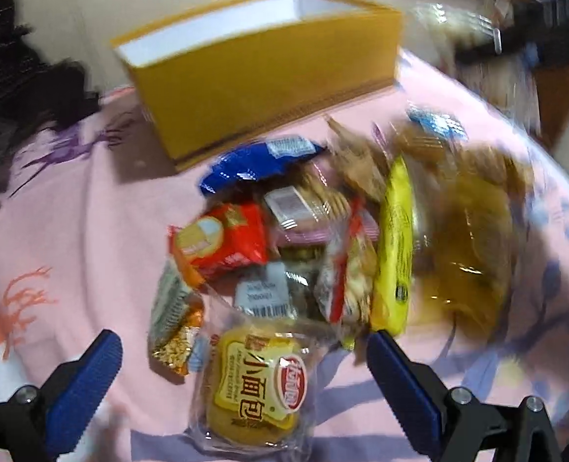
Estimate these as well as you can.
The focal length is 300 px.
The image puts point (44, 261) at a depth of 236 mm.
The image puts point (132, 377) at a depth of 174 mm.
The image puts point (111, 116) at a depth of 401 mm.
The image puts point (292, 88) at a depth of 295 mm.
